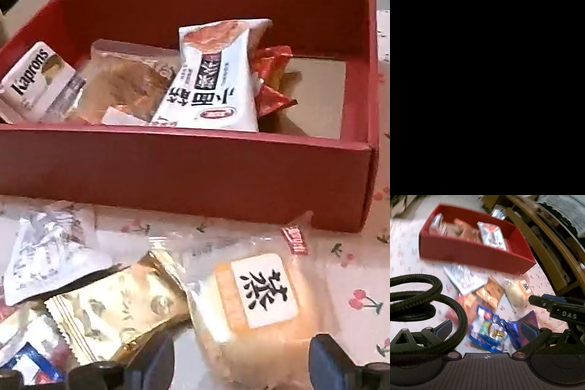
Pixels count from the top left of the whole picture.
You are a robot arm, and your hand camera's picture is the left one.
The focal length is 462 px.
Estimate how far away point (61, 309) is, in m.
0.228
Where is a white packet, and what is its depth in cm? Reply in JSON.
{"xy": [51, 253], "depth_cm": 25.0}
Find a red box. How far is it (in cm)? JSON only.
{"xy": [175, 173], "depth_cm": 24.6}
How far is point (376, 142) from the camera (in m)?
0.207
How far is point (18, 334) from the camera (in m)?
0.220
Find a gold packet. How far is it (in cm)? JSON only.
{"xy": [119, 309], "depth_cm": 23.2}
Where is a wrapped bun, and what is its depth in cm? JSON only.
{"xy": [261, 314], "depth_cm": 19.5}
